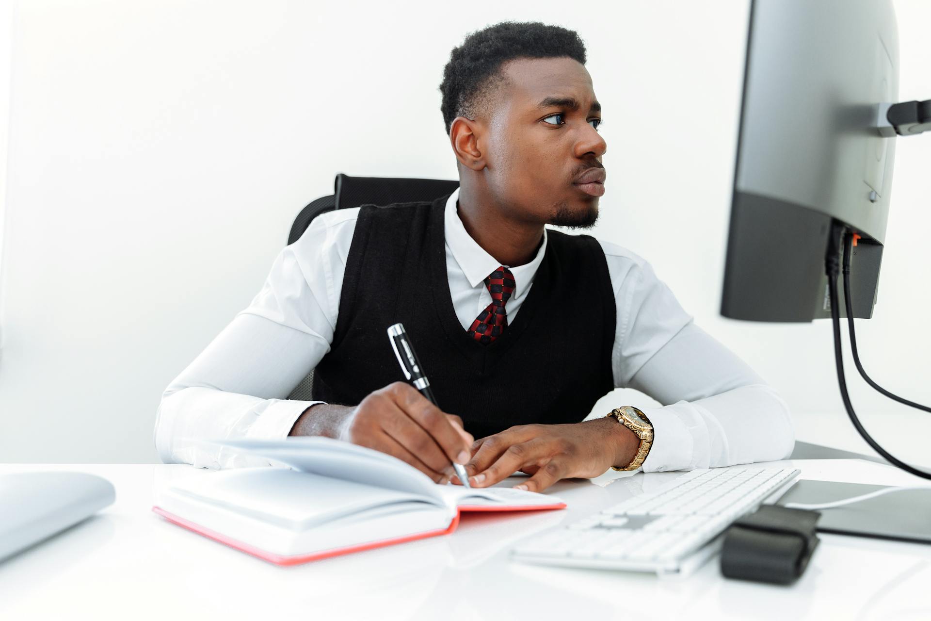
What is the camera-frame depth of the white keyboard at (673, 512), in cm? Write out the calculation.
Edge pixels: (513, 556), (798, 471)
True size across the view ~ 22.8 cm
Apparent size = sqrt((798 - 513)**2 + (556 - 471)**2) = 297 px
Focal length ~ 720 px
Distance from the camera = focal length * true size / apparent size = 720 * 22.8 / 297 = 55.3 cm
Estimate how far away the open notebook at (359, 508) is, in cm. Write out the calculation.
Edge pixels: (153, 505), (565, 505)
True size across the view ~ 33.9 cm
Apparent size = 565 - 153 = 412 px
Distance from the camera = focal length * true size / apparent size = 720 * 33.9 / 412 = 59.2 cm
